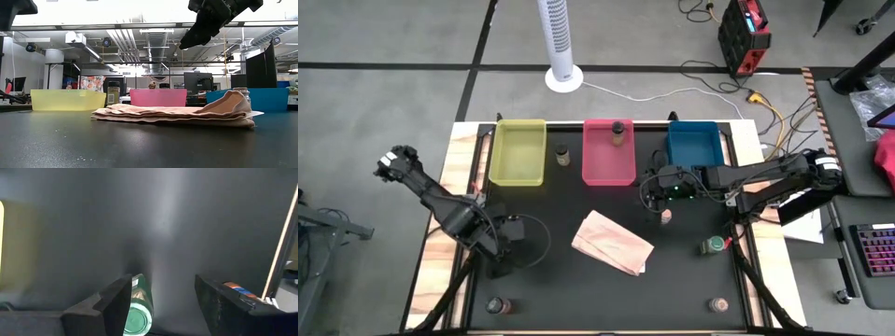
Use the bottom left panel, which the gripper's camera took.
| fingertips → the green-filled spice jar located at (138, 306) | 2.3 inches. |
